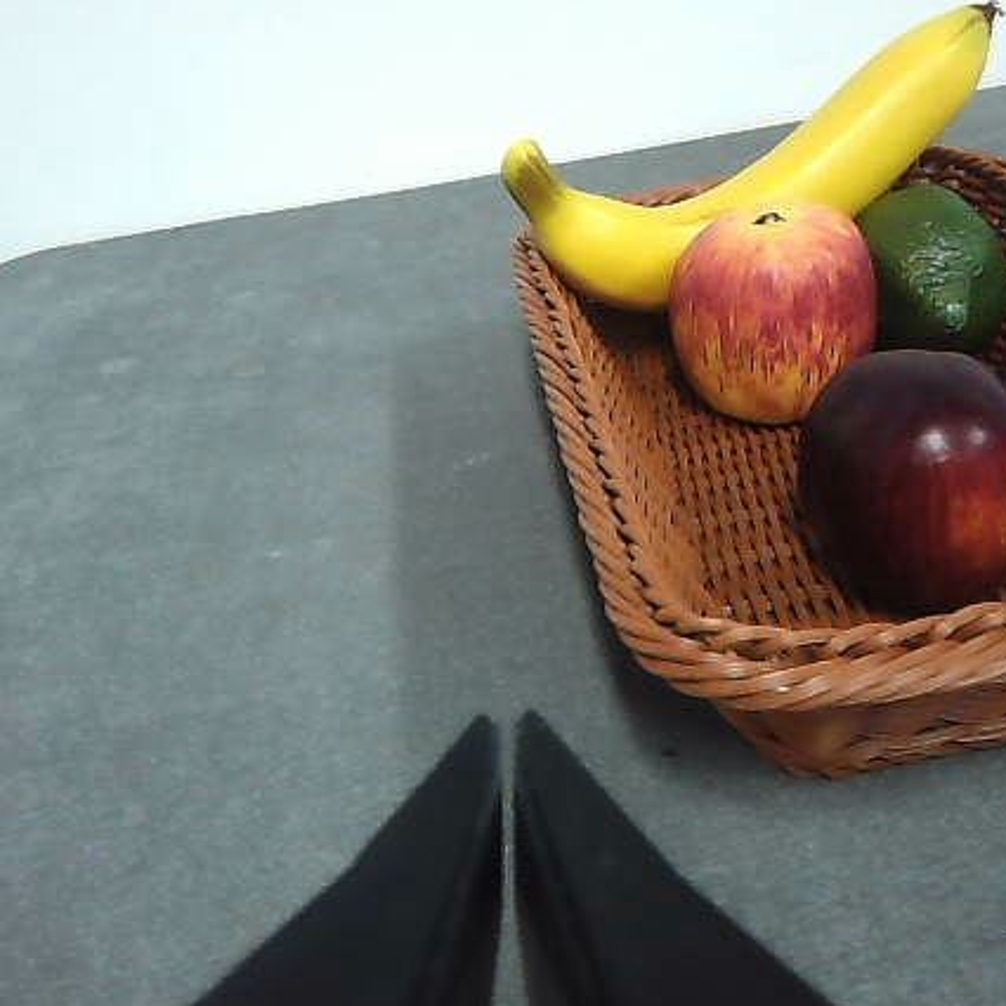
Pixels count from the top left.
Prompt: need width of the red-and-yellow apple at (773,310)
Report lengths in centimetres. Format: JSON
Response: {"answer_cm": 6.8}

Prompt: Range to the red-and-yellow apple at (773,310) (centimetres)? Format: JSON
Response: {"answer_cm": 34.3}

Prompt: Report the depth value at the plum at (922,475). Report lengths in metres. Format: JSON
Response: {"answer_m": 0.263}

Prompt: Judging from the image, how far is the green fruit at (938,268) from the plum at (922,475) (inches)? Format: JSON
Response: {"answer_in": 5.3}

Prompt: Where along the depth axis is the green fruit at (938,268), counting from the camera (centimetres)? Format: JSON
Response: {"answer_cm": 36.7}

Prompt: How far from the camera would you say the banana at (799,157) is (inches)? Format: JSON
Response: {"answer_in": 16.0}

